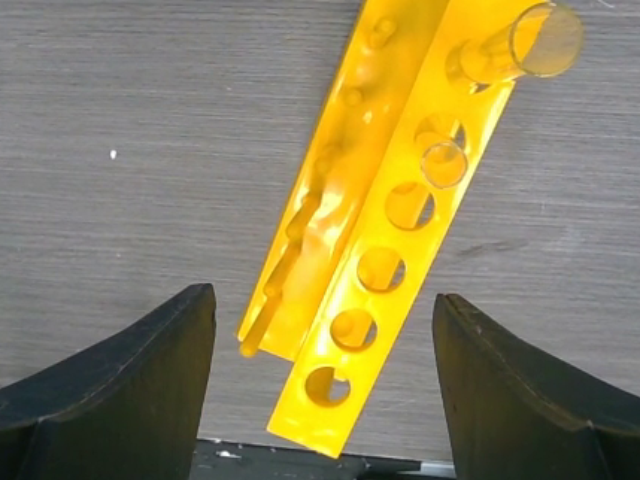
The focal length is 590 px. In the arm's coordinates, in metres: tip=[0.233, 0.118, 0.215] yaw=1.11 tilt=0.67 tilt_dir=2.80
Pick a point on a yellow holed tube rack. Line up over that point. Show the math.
Yellow holed tube rack: pixel (412, 191)
Spot straight below the gripper: (350, 221)
Gap right in the picture ≈ 0.026 m
Gap up in the picture ≈ 0.014 m
Picture right, in the arm's axes = (cos(yaw), sin(yaw)) = (cos(1.11), sin(1.11)) = (0.445, 0.896)
Picture up, in the arm's axes = (-sin(yaw), cos(yaw)) = (-0.896, 0.445)
Move = gap right × picture right + gap up × picture up = 0.026 × (0.445, 0.896) + 0.014 × (-0.896, 0.445) = (-0.001, 0.030) m
New position = tip + move = (0.233, 0.118) + (-0.001, 0.030) = (0.232, 0.148) m
Distance to move = √((-0.001)² + 0.030²) = 0.030 m
Already lined up (within 0.02 m)? 0.030 ≥ 0.02, so no
